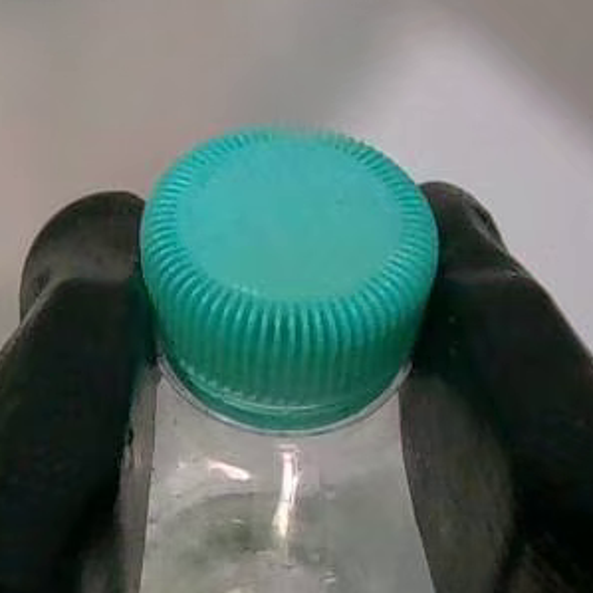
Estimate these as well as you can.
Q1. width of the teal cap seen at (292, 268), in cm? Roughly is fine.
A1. Somewhere near 3 centimeters.

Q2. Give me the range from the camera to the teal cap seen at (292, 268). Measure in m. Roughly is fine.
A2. Somewhere near 0.08 meters.

